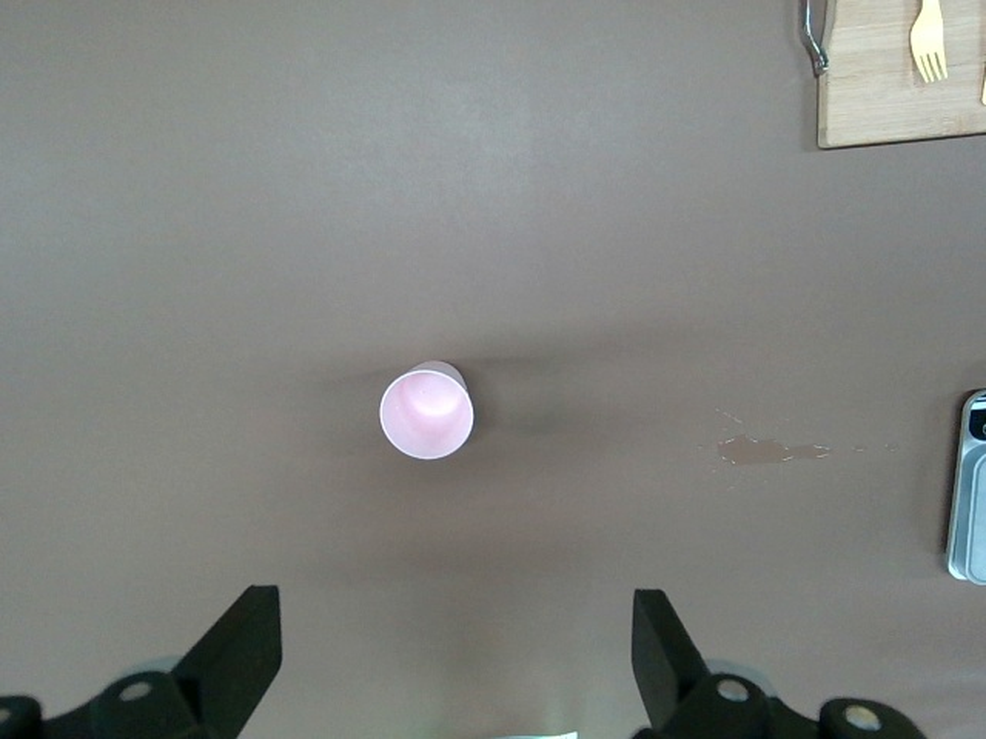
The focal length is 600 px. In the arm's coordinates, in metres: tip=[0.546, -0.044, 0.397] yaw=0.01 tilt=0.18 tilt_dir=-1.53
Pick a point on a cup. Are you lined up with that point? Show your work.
Cup: pixel (425, 407)
Where the gripper would land: (483, 325)
Error right in the picture ≈ -0.056 m
Error up in the picture ≈ -0.073 m
Picture right, in the arm's axes = (cos(yaw), sin(yaw)) = (cos(0.01), sin(0.01)) = (1.000, 0.010)
Picture up, in the arm's axes = (-sin(yaw), cos(yaw)) = (-0.010, 1.000)
Move = error right × picture right + error up × picture up = -0.056 × (1.000, 0.010) + (-0.073) × (-0.010, 1.000) = (-0.055, -0.074) m
New position = tip + move = (0.546, -0.044) + (-0.055, -0.074) = (0.491, -0.118) m
Distance to move = √((-0.055)² + (-0.074)²) = 0.092 m
Lined up (within 0.02 m)? 0.092 ≥ 0.02, so no
